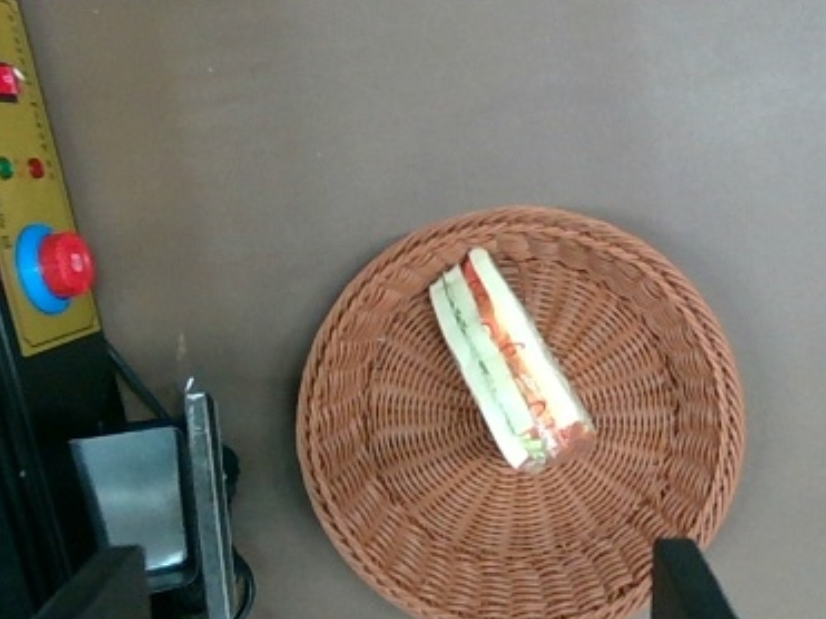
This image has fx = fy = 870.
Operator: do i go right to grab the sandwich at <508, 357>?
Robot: Yes
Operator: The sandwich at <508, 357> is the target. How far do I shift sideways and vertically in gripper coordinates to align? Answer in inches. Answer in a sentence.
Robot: To line the gripper up with the sandwich at <508, 357> in its own frame, it should move 0.4 in to the right and 2.4 in down.
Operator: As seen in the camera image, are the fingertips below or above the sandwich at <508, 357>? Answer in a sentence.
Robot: The fingertips appear below the sandwich at <508, 357> in the camera image.
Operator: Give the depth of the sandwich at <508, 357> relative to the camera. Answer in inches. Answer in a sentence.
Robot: In camera coordinates, the sandwich at <508, 357> has a depth of 20.4 in.
